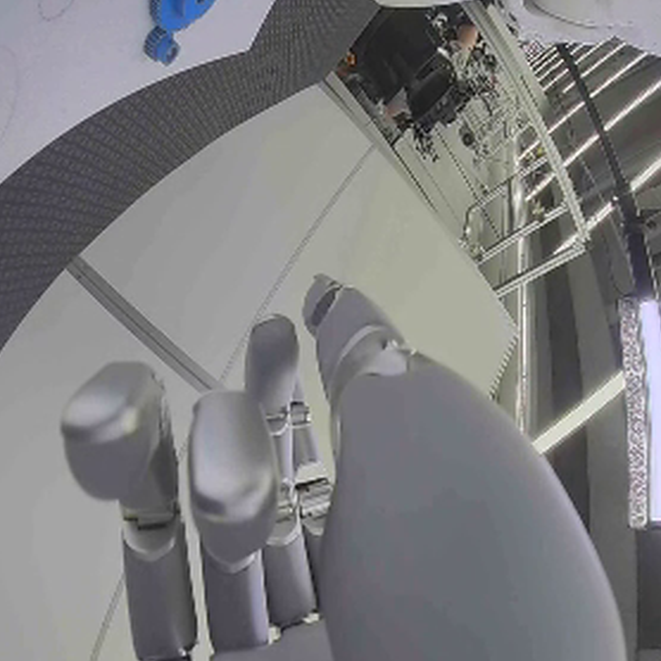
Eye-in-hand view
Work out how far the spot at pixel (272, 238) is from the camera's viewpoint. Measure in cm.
Approximately 111.0 centimetres.
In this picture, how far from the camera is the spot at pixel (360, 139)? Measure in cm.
123.9 centimetres or so.
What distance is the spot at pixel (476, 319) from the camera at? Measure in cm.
144.1 centimetres, roughly.
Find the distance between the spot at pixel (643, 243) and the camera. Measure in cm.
The spot at pixel (643, 243) sits about 47.0 centimetres away.
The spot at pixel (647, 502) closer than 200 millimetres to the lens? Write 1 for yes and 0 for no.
0
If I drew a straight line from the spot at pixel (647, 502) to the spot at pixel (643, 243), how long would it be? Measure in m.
Straight line: 0.425 metres.
